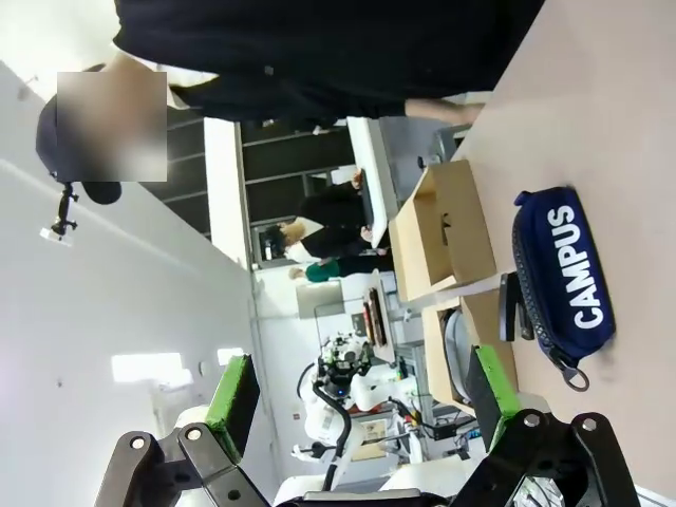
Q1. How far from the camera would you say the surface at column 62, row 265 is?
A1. 182.1 centimetres

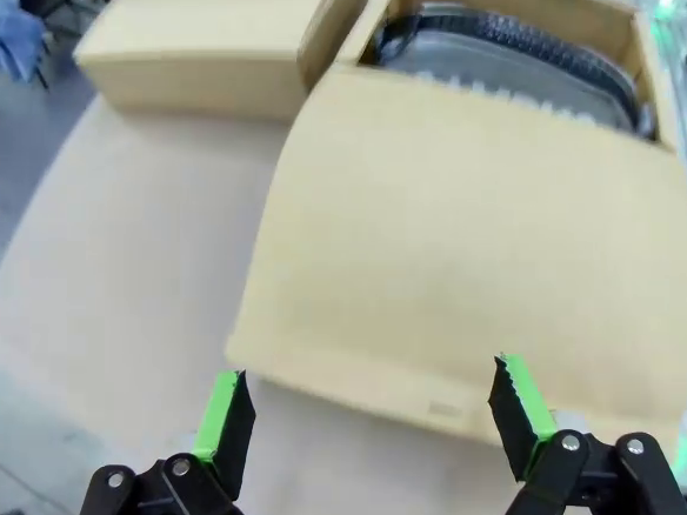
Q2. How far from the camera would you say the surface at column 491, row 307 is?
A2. 19.5 centimetres

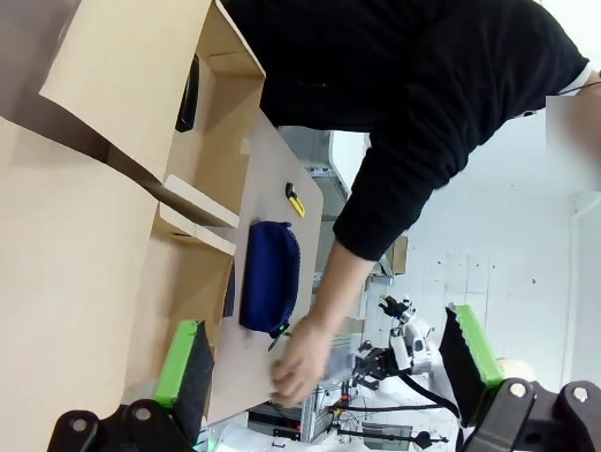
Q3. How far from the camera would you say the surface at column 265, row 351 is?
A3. 91.2 centimetres

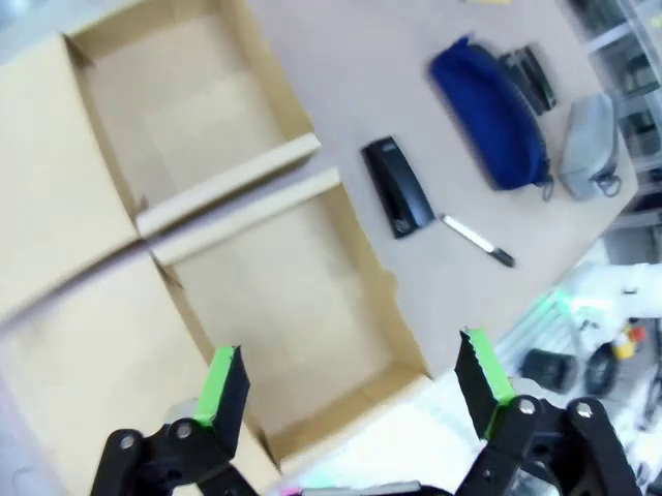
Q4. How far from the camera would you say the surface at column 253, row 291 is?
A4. 40.1 centimetres

